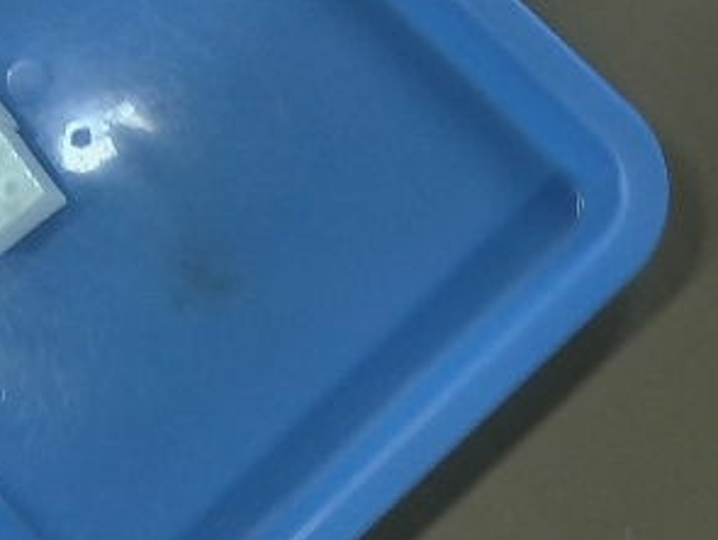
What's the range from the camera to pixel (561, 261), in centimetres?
Approximately 35.1 cm
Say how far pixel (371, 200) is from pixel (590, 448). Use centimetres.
Approximately 11.0 cm
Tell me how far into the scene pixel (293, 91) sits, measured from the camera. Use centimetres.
Approximately 38.8 cm
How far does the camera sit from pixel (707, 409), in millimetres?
Approximately 360 mm
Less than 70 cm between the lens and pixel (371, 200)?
Yes
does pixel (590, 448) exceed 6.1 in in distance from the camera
Yes
